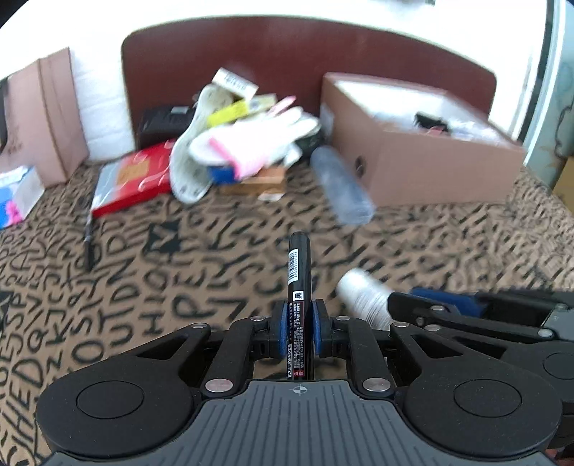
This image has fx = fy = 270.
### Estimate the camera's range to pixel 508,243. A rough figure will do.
31 cm

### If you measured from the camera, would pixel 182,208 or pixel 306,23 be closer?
Pixel 182,208

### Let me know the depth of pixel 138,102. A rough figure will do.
39 cm

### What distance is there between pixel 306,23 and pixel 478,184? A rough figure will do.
40 cm

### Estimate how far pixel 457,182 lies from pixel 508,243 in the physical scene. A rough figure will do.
12 cm

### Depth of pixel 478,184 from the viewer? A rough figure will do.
34 cm

